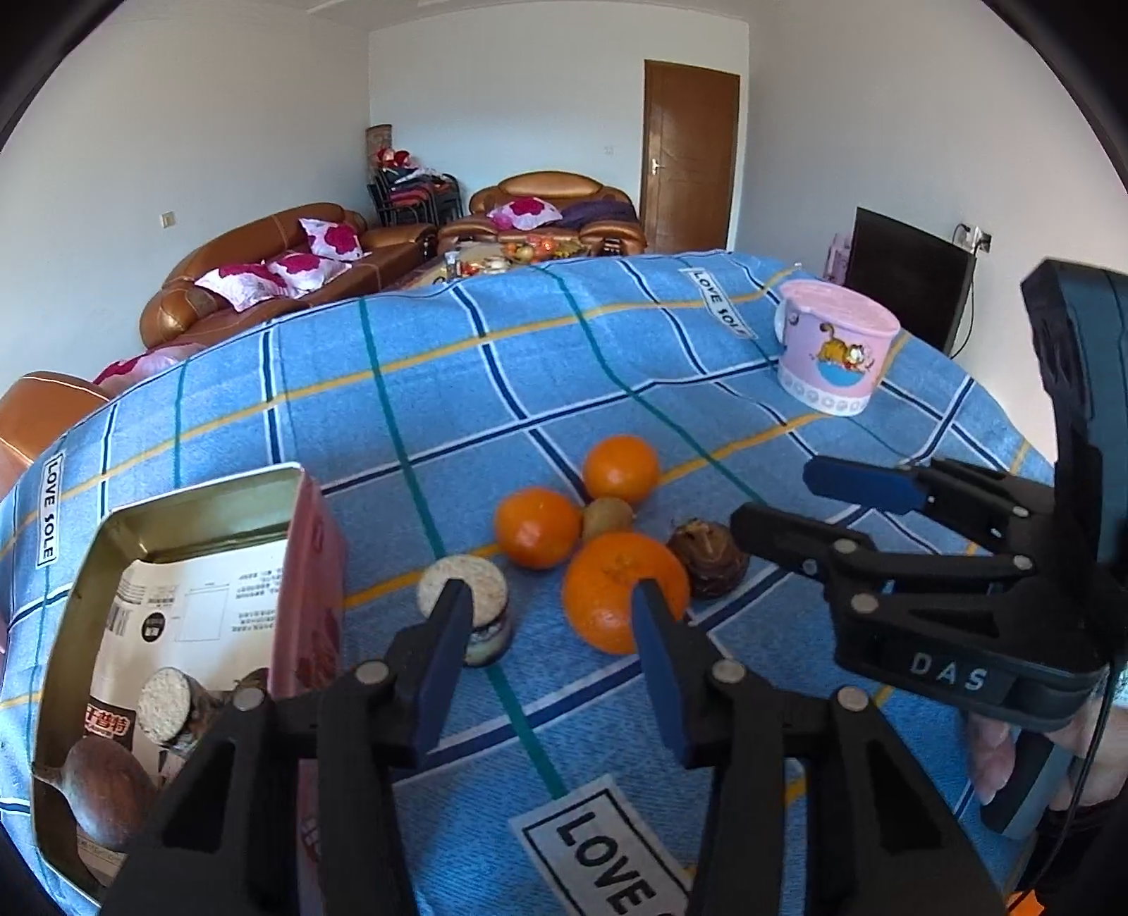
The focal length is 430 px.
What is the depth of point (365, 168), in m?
2.956
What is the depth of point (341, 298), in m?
1.913
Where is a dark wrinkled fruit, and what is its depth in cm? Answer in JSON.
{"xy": [710, 561], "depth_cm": 16.3}
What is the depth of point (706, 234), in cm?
344.1
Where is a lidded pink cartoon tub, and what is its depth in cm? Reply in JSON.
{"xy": [832, 354], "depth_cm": 25.5}
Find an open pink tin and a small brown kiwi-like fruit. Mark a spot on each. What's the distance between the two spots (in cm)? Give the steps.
Open pink tin: at (199, 489), depth ≈ 15.7 cm
Small brown kiwi-like fruit: at (606, 518), depth ≈ 18.1 cm
Gap in the image plane ≈ 19.4 cm
Depth gap = 18.1 - 15.7 = 2.4 cm
Distance = √(gap in the image plane² + depth gap²) = √(19.4² + 2.4²) = 19.5 cm
